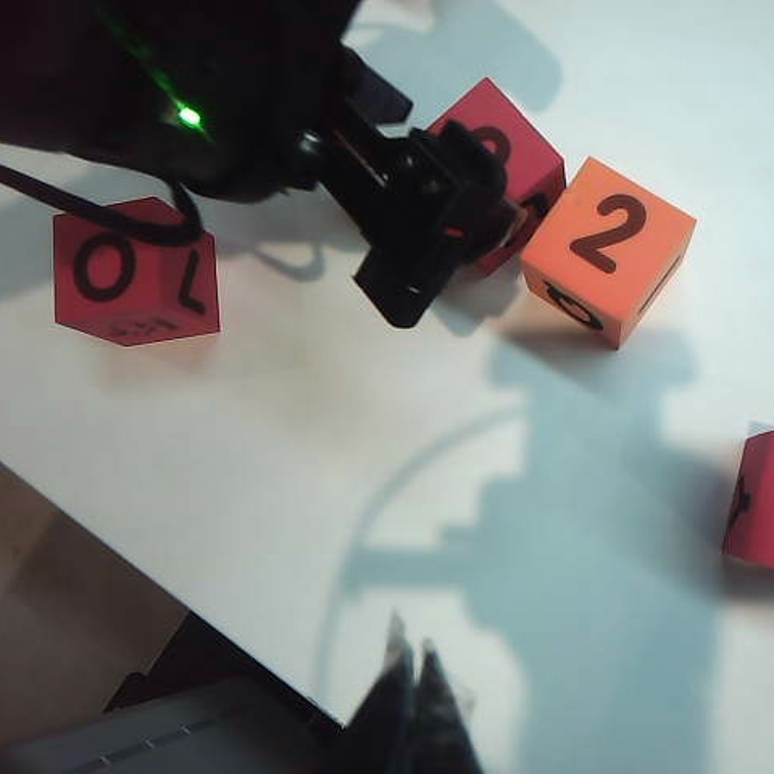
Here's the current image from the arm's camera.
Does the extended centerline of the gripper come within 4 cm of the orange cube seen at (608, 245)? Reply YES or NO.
NO.

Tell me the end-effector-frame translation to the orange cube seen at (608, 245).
Right by 5.4 cm, down by 2.3 cm, forward by 21.5 cm.

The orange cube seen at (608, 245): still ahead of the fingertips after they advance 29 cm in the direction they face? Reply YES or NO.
NO.

